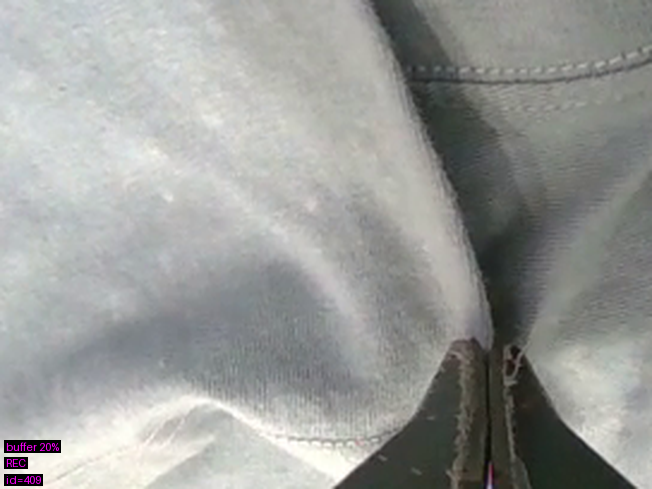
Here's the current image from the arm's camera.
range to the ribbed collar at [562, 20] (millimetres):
125
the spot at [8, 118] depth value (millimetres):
171
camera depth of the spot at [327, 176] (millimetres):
150
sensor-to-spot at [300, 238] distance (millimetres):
159
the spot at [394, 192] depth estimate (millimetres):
145
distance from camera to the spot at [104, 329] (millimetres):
183
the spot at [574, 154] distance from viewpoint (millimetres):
137
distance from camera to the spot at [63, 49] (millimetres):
159
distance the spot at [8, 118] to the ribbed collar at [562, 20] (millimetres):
97
